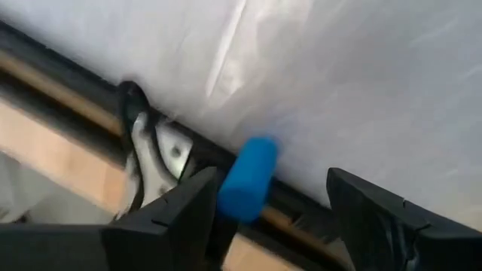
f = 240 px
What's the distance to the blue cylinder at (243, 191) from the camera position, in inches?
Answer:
around 6.1 in
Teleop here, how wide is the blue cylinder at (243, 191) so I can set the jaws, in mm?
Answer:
around 28 mm
